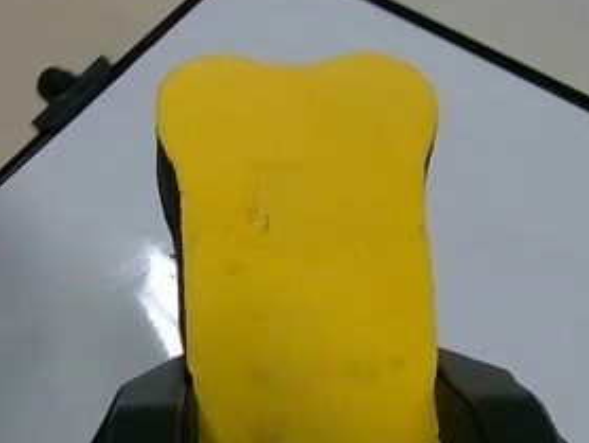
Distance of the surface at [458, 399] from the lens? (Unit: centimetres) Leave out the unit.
8.4
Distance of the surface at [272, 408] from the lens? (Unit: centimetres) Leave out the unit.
8.7
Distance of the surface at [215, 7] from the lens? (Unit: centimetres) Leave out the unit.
28.9
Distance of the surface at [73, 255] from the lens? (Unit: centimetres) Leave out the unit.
23.7
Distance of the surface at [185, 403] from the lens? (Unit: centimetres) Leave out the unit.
8.3
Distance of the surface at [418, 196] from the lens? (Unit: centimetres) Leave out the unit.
10.2
